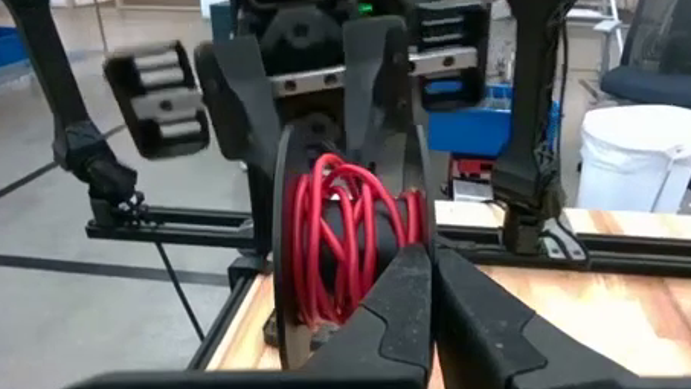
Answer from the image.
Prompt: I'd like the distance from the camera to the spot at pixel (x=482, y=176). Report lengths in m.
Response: about 2.2m

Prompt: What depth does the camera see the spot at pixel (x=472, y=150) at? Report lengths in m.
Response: about 2.0m

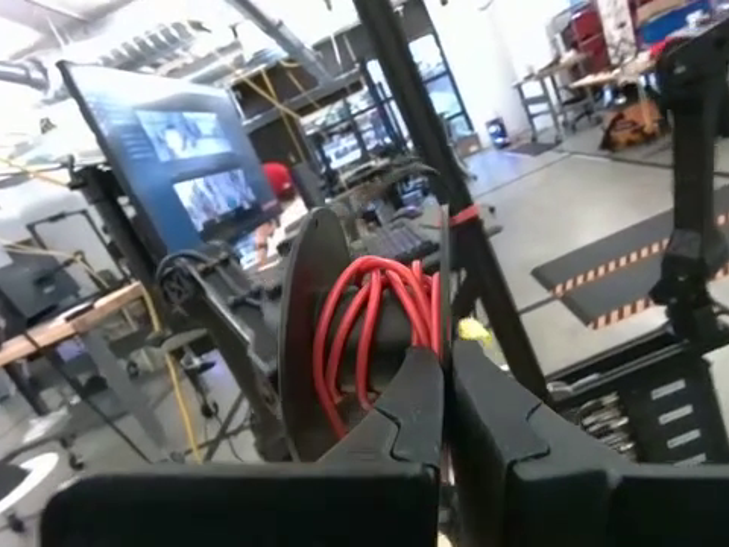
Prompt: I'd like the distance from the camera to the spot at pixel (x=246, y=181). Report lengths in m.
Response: about 1.4m

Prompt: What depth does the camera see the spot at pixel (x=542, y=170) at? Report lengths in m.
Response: about 5.1m

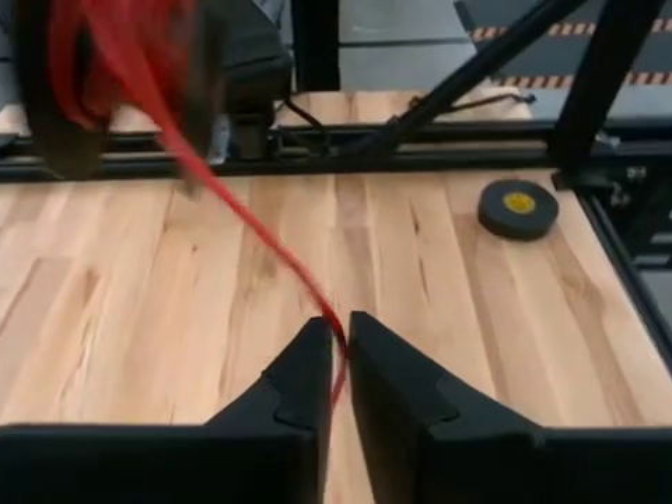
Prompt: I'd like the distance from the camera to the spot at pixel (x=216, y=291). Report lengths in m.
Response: about 0.4m

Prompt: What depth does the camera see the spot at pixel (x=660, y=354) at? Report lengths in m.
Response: about 0.4m

